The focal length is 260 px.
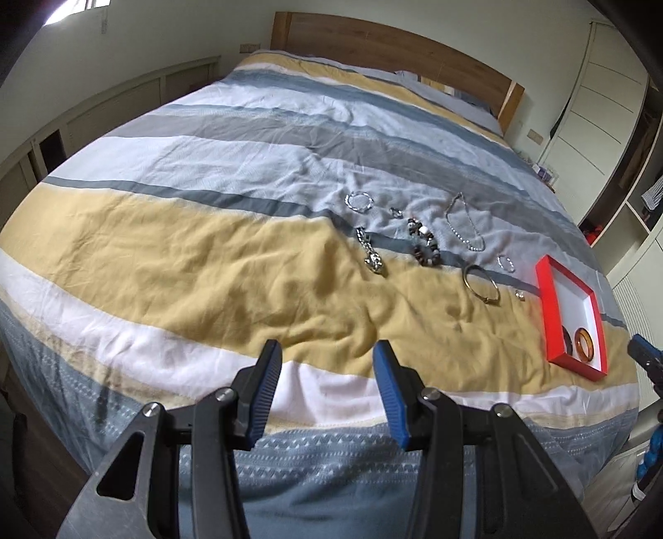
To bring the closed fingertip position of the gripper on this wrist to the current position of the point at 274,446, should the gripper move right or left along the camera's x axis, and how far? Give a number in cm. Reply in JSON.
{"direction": "left", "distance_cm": 3.7}

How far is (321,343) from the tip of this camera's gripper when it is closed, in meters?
0.094

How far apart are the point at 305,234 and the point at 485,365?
24.6 centimetres

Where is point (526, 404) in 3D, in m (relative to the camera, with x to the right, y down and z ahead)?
(0.238, 0.150, 0.208)

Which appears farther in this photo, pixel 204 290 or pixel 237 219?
pixel 237 219

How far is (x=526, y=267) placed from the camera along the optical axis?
1.217 ft

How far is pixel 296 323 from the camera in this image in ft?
0.753

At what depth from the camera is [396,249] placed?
317 mm

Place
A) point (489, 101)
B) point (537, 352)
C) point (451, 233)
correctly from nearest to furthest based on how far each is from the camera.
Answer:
point (537, 352) → point (451, 233) → point (489, 101)

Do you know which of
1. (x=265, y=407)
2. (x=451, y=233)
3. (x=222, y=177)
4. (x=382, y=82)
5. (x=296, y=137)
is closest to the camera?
(x=265, y=407)

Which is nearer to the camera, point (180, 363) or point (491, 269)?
point (180, 363)

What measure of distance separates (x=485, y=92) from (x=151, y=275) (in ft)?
6.971

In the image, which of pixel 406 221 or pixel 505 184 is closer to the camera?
pixel 406 221

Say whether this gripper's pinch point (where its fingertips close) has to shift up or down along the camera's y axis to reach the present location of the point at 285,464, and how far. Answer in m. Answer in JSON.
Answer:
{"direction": "down", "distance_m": 0.089}

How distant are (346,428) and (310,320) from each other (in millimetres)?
103

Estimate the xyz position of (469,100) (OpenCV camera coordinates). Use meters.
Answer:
(0.964, -1.218, 1.214)

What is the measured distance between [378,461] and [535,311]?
0.350 meters

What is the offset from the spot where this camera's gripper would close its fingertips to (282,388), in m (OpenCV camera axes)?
(-0.036, 0.054, 0.061)

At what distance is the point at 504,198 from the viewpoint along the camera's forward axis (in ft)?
1.706

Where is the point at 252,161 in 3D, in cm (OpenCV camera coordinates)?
(-12.5, -19.4, 37.4)

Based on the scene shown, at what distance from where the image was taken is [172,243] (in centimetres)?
25.2

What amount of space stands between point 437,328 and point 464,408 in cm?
18.3

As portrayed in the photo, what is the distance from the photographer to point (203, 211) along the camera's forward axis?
0.945ft

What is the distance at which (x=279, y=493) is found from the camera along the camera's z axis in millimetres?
122

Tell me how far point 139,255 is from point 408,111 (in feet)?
3.663

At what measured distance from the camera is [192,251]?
0.826 ft

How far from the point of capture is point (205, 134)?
0.424 meters
